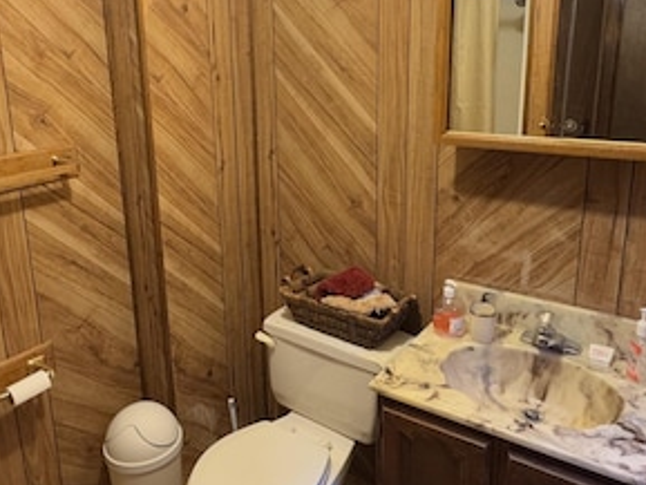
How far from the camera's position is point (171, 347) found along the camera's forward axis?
206cm

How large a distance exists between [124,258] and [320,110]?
839 mm

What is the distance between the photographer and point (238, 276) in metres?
2.25

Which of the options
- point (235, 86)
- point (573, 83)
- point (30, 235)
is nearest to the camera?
point (573, 83)

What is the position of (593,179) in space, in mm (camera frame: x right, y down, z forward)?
(723, -177, 1579)

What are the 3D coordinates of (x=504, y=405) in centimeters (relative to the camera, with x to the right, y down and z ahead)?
(45, 40, 153)

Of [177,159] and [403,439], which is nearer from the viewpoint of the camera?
[403,439]

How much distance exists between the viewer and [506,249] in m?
1.77

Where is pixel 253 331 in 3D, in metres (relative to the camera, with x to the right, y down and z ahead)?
(-0.28, 0.34, 2.40)

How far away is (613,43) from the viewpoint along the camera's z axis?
1.40 meters

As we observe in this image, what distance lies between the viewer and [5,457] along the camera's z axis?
1.81 meters

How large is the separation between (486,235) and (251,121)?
37.1 inches

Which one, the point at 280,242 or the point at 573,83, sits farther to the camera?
the point at 280,242

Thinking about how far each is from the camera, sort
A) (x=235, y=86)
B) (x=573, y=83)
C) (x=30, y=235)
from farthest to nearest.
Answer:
(x=235, y=86) > (x=30, y=235) > (x=573, y=83)

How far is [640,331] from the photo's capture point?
1544mm

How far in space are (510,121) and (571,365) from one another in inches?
27.0

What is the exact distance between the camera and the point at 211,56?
1.94 m

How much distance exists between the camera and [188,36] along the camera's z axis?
6.08 feet

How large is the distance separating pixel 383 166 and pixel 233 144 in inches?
22.3

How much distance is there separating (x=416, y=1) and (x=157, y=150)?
0.92 m

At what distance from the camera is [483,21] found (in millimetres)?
1545

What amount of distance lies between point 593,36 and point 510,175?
1.43ft
